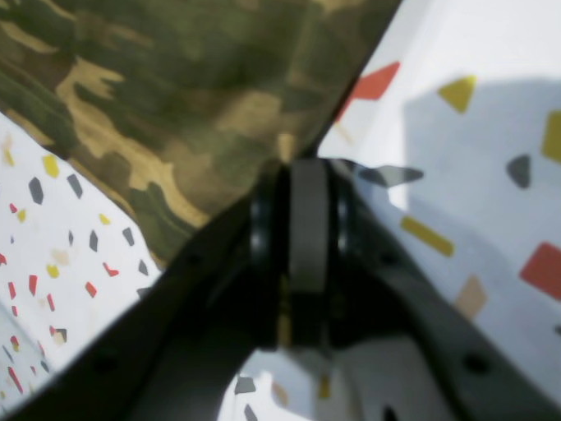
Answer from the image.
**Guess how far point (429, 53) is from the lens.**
Approx. 9.9 cm.

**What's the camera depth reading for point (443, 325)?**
Approx. 6.9 cm.

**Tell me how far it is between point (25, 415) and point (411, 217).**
Approx. 8.7 cm.

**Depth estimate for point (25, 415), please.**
Approx. 5.5 cm.

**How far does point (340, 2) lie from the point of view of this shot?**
Approx. 10.4 cm.

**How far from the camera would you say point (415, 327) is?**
Approx. 7.0 cm.

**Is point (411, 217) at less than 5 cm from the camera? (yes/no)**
No.

